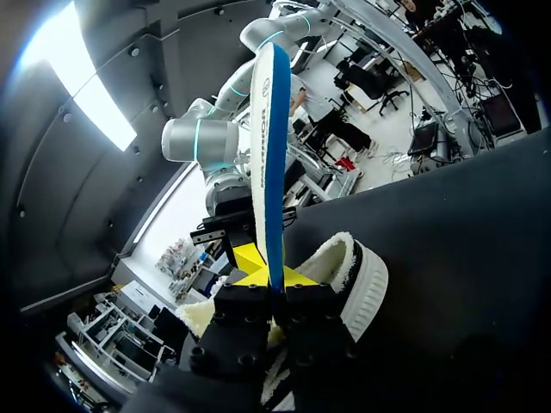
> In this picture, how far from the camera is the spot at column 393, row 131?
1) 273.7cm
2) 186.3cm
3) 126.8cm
2
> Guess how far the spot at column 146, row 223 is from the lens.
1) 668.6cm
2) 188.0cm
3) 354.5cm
3
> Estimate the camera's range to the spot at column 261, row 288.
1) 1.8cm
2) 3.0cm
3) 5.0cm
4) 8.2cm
4
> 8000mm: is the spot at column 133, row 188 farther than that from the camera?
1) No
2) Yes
1
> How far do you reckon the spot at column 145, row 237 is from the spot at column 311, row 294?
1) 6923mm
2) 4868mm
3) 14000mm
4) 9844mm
2
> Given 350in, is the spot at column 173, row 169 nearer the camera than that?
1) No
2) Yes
2
